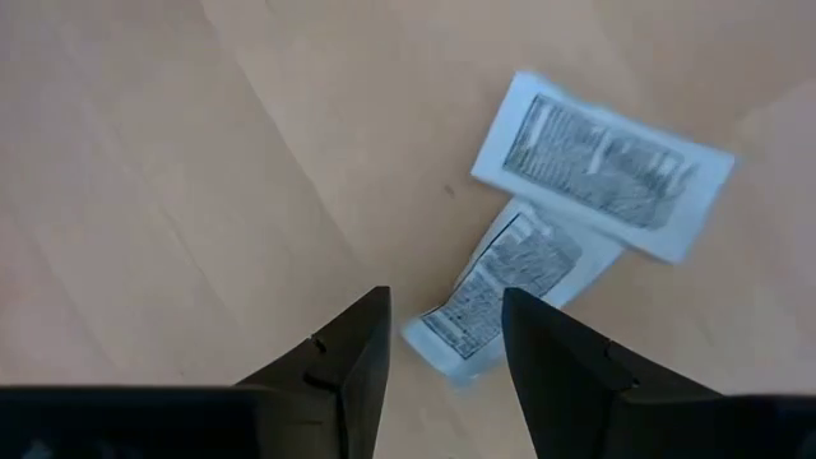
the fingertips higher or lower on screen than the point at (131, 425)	higher
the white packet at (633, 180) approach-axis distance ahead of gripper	16 millimeters
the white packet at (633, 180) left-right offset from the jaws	right 51 millimeters
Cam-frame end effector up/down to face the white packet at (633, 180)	up
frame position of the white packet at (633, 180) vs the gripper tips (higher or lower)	higher
